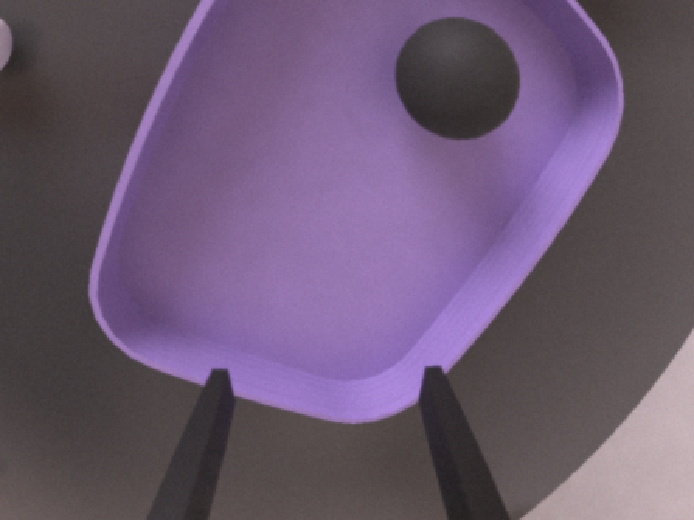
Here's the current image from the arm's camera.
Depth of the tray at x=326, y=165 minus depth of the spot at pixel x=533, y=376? Around -107 millimetres.
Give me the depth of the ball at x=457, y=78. Around 100 millimetres.
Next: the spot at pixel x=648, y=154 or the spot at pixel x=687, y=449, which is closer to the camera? The spot at pixel x=648, y=154.
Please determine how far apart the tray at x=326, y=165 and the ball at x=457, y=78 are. Around 63 millimetres.
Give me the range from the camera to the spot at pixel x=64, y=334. Around 159 millimetres.
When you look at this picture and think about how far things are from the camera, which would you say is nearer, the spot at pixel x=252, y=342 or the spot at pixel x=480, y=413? The spot at pixel x=252, y=342.
